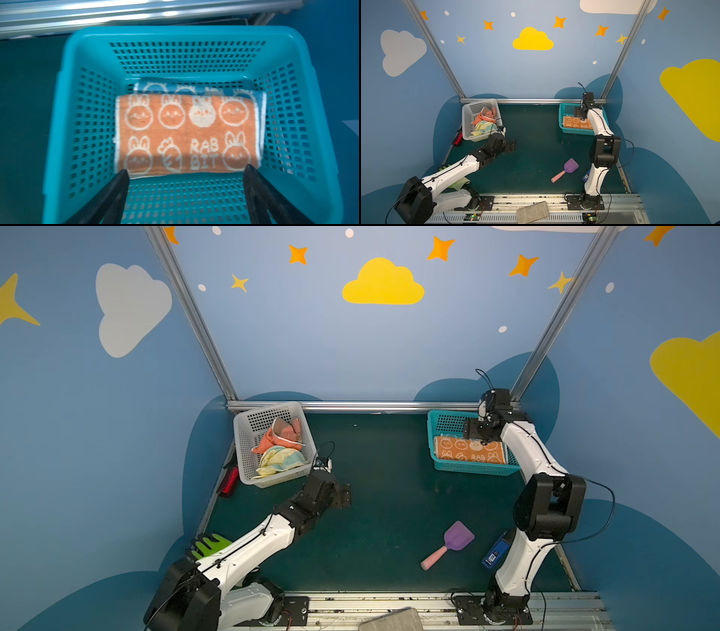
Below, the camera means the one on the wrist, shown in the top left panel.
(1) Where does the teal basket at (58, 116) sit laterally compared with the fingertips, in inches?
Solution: Left by 5.9 in
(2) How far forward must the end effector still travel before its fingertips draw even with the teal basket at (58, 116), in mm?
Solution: Roughly 73 mm
